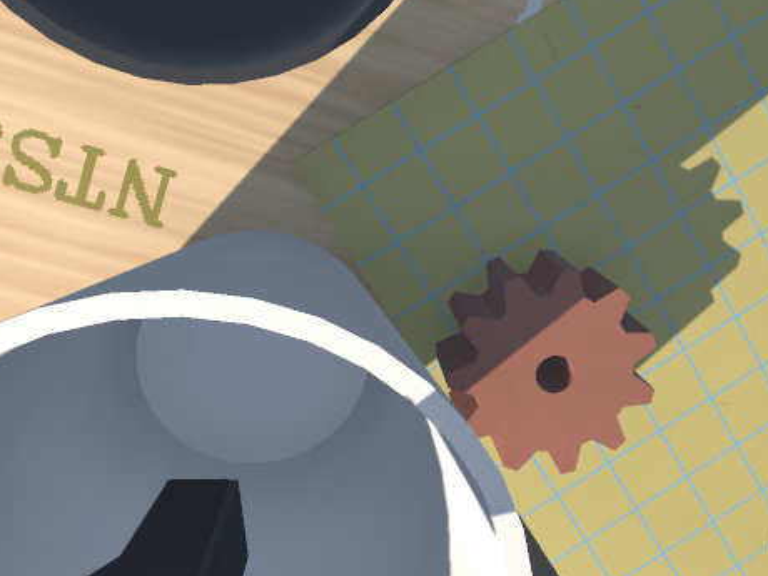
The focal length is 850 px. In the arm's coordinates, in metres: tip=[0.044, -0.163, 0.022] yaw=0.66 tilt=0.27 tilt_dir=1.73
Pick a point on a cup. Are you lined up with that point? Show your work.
Cup: at (146, 414)
Spot straight below the gripper: (457, 379)
Offset right in the picture ≈ -0.071 m
Offset up in the picture ≈ -0.011 m
Picture right, in the arm's axes = (cos(yaw), sin(yaw)) = (cos(0.66), sin(0.66)) = (0.790, 0.613)
Picture up, in the arm's axes = (-sin(yaw), cos(yaw)) = (-0.613, 0.790)
Move = offset right × picture right + offset up × picture up = -0.071 × (0.790, 0.613) + (-0.011) × (-0.613, 0.790) = (-0.049, -0.052) m
Target = tip + move = (0.044, -0.163) + (-0.049, -0.052) = (-0.005, -0.215) m
Length of the move = √((-0.049)² + (-0.052)²) = 0.071 m
Lined up (within 0.02 m)? 0.071 ≥ 0.02, so no
